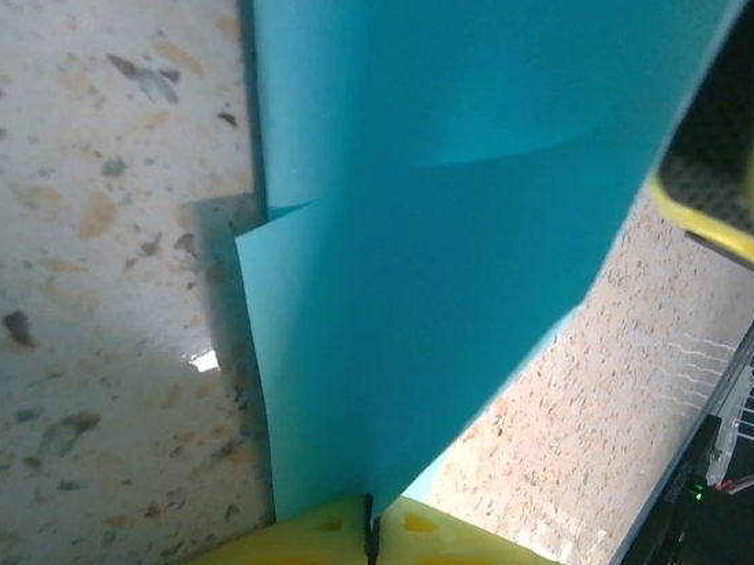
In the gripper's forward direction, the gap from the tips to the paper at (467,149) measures 1.6 cm.
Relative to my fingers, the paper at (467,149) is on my right.
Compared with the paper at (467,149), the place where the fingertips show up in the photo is lower.
